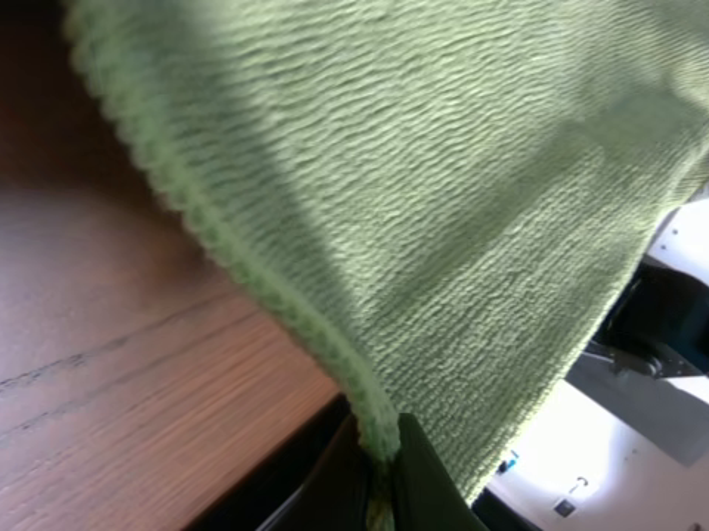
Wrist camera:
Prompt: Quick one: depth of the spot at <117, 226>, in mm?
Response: Approximately 89 millimetres.

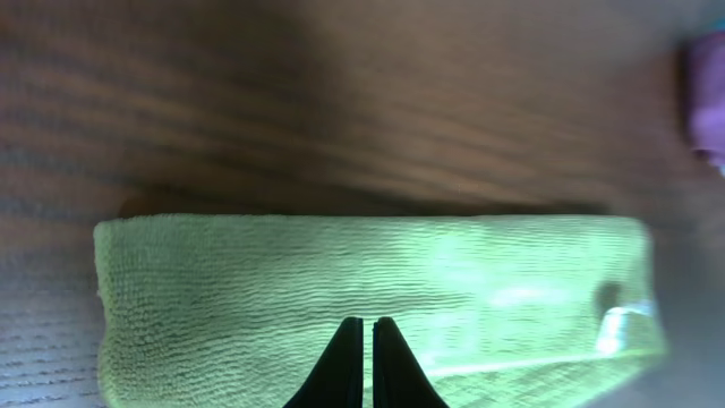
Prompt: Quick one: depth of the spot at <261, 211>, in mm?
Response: Approximately 148 millimetres.

